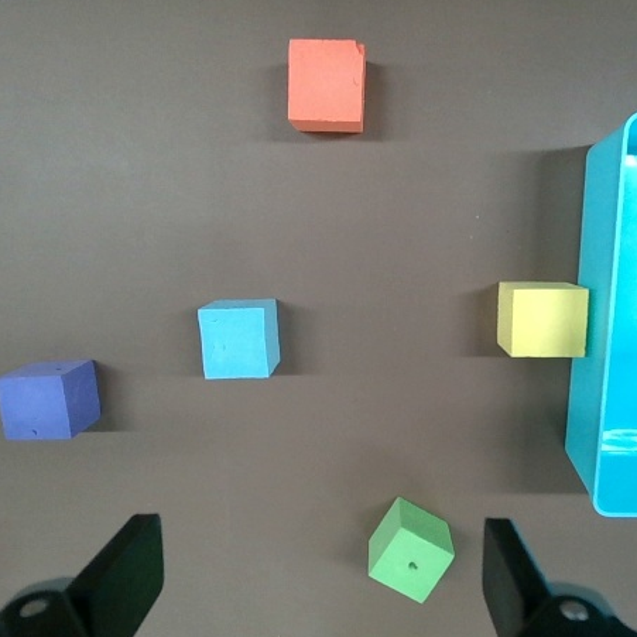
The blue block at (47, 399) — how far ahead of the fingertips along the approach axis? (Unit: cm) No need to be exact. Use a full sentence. Along where the gripper points, the separation between its tips and the blue block at (47, 399) is 33 centimetres.
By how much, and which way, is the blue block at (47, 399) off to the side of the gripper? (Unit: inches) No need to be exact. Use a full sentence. Compared with the fingertips, the blue block at (47, 399) sits off to the side by 11 inches left.
